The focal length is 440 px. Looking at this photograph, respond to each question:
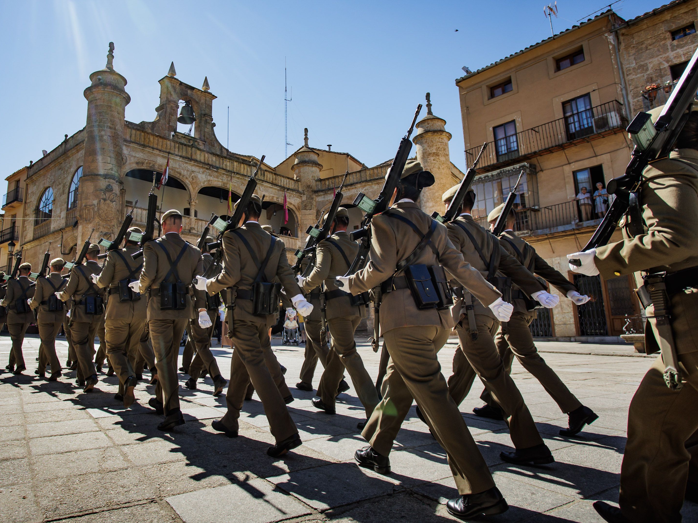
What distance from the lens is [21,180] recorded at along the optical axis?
27.4m

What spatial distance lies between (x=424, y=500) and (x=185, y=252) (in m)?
3.47

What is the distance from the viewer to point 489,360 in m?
3.00

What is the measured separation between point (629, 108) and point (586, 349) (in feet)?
32.8

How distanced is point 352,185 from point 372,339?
22034 mm

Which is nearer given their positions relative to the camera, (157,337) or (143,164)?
(157,337)

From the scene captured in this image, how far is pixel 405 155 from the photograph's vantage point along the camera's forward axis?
3182mm

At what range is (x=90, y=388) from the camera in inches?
223

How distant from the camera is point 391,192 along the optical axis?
3148 mm

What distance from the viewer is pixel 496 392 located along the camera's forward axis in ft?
9.77

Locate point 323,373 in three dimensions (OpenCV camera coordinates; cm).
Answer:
(-26, 114, 449)

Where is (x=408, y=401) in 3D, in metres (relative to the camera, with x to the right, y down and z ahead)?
(0.36, 0.84, 2.65)

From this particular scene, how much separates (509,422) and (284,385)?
6.50 feet

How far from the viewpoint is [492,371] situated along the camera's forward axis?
3001 mm

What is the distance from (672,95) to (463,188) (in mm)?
2134

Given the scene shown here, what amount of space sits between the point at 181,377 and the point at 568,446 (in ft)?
19.2

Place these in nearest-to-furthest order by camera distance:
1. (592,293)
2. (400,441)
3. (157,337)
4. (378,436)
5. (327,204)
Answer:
(378,436) < (400,441) < (157,337) < (592,293) < (327,204)

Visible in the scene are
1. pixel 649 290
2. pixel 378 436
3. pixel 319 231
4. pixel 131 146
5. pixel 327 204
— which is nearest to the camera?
pixel 649 290

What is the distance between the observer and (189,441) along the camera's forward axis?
3.41 metres

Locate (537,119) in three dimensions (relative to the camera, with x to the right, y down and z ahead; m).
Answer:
(7.90, -5.96, 18.49)

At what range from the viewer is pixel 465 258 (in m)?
3.55

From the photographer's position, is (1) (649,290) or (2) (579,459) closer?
(1) (649,290)
